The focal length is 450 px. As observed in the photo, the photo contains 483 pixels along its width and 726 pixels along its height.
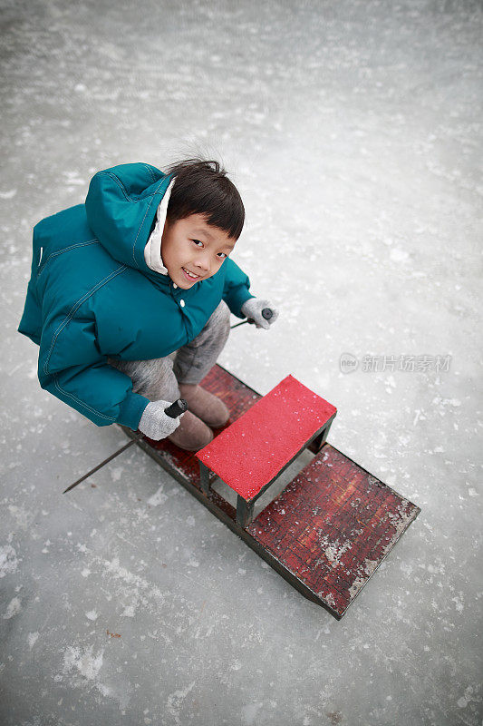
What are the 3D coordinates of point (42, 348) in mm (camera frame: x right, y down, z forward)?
(-448, -34, 1015)

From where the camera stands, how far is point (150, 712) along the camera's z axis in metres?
1.15

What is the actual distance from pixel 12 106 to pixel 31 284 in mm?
2495

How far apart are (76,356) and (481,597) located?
133 cm

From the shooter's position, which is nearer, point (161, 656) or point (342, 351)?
point (161, 656)

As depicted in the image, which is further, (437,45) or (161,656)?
(437,45)

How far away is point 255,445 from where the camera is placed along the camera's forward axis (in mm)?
1196

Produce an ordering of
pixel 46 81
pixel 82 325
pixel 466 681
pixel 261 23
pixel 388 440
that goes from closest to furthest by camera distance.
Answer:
pixel 82 325 < pixel 466 681 < pixel 388 440 < pixel 46 81 < pixel 261 23

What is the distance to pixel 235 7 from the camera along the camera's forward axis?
4.04 m

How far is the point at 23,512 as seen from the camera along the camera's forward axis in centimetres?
145

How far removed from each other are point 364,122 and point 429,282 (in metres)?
1.47

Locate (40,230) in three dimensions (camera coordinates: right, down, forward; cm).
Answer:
(-49, -32, 110)

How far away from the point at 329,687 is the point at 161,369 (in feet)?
3.13

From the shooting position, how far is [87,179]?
2.56 meters

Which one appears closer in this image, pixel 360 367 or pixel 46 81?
pixel 360 367

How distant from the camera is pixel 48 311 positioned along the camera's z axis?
103cm

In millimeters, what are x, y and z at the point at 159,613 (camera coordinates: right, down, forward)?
(-234, 710, 1279)

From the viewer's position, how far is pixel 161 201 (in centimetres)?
96

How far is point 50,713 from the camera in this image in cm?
114

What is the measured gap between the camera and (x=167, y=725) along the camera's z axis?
1135 millimetres

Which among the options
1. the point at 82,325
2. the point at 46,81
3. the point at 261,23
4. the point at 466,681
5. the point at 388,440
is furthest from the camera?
the point at 261,23

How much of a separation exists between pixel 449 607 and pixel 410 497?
0.33 meters

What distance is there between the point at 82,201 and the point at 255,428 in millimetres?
1797
